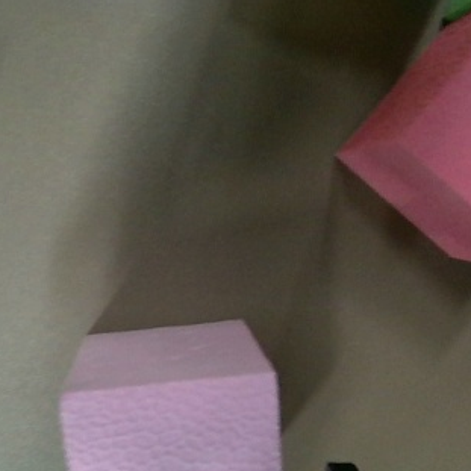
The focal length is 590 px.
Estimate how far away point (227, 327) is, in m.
0.212
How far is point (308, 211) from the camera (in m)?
0.216
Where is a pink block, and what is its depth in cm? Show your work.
Pixel: (174, 455)
Opposite edges: (69, 466), (280, 443)
Size in the image = sqrt((280 - 69)^2 + (466 - 443)^2) = 212 px
Physical size ≈ 5.8 cm
Depth = focal length * physical size / size in the image = 590 * 5.8 / 212 = 16.1 cm
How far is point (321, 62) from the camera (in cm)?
20.9
